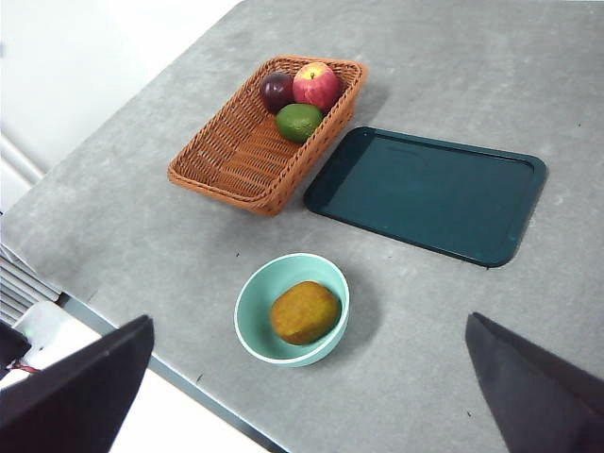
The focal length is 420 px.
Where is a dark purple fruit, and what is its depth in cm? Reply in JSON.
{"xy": [277, 91], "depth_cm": 63.8}
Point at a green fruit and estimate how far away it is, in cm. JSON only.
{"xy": [299, 121], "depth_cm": 59.1}
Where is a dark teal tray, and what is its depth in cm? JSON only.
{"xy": [426, 192], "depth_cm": 52.6}
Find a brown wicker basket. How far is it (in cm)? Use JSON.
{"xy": [261, 135], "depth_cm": 67.3}
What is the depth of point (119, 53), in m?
1.472
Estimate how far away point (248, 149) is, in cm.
66.1
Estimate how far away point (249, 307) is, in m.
0.453
